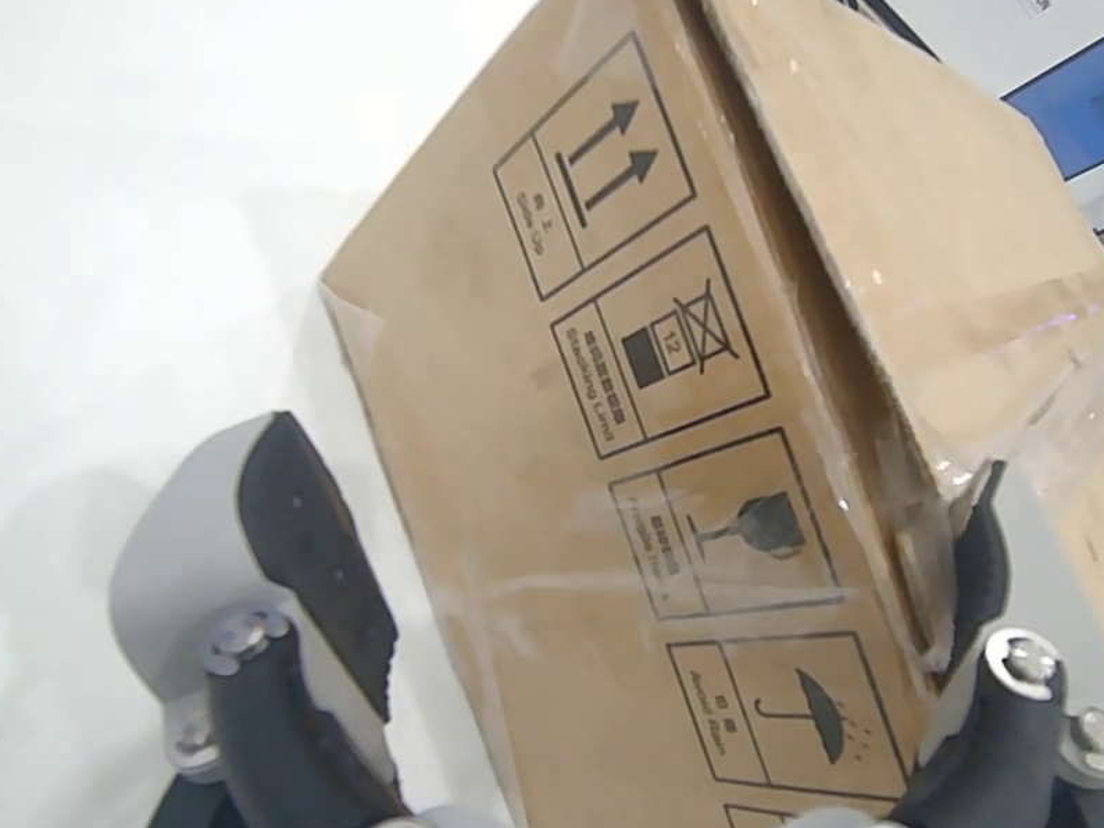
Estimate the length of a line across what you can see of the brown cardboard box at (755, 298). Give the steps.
Actual size: about 24.8 cm
Opposite edges: (486, 738), (910, 48)
Size in the image = sqrt((910 - 486)^2 + (738 - 48)^2) = 810 px
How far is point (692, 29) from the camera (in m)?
0.122
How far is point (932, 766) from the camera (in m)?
0.074
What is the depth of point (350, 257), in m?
0.204
